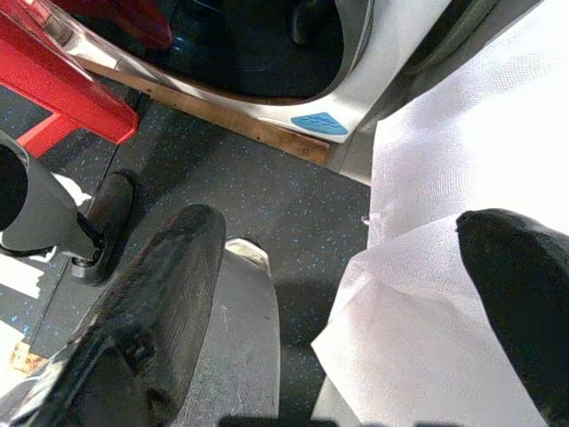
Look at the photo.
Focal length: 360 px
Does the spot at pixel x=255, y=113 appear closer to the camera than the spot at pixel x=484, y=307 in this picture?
no
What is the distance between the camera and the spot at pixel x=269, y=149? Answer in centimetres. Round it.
66 centimetres
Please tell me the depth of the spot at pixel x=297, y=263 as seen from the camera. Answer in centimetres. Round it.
65 centimetres
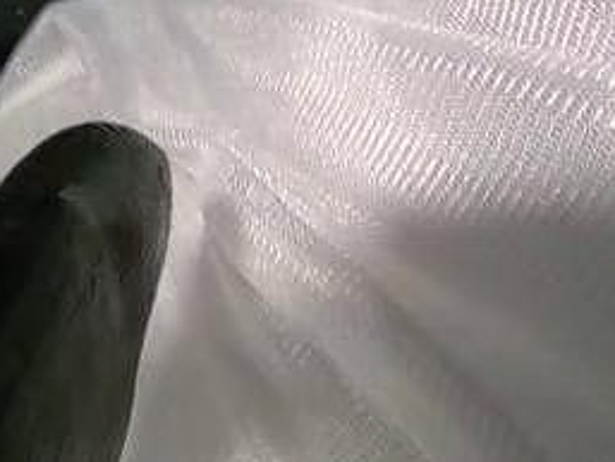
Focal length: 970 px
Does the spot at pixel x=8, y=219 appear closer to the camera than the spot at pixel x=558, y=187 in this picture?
yes
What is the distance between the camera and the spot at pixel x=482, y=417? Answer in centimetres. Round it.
11 centimetres
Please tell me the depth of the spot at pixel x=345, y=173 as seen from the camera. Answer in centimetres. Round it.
15 centimetres
